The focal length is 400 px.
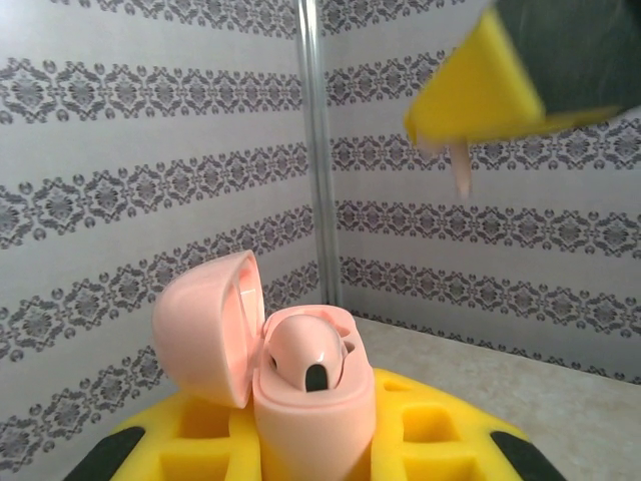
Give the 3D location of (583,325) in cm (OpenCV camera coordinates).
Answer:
(44.9, 13.6, 64.9)

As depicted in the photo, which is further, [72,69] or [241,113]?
[241,113]

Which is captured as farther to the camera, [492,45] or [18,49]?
[18,49]

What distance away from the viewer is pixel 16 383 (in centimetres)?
46.7

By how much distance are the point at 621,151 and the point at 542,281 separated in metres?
0.231

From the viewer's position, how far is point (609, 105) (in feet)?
0.358

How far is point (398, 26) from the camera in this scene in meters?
0.696

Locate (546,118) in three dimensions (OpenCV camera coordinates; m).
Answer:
(0.068, -0.036, 0.113)

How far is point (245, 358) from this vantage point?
70mm

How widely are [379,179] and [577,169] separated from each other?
1.123 feet

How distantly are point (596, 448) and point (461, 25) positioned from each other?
63.2 centimetres

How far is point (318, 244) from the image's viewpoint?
91.6cm

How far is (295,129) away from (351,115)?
0.383ft

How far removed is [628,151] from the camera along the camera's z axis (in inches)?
21.75

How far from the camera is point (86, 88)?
1.634ft

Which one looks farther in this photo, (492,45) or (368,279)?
(368,279)

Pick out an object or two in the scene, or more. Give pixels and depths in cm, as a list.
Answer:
- lid (204, 327): 6.0 cm
- pink charging case (309, 391): 6.0 cm

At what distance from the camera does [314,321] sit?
69mm
